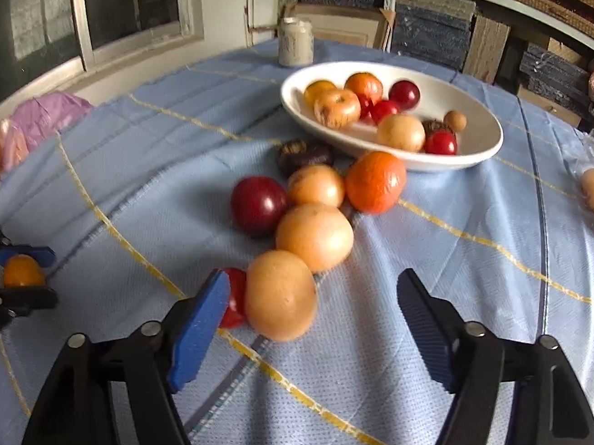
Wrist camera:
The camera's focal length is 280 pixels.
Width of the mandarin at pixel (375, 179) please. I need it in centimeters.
Something like 3.9 centimeters.

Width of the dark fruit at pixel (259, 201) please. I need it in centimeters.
Something like 3.5 centimeters.

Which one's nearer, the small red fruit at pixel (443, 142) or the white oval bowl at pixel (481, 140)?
Going with the small red fruit.

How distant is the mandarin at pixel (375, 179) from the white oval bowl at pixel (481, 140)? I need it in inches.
Straight line: 7.0 inches.

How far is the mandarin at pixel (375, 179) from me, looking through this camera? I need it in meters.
Looks like 0.180 meters.

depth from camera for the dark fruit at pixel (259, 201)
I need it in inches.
Depth: 6.7 inches.

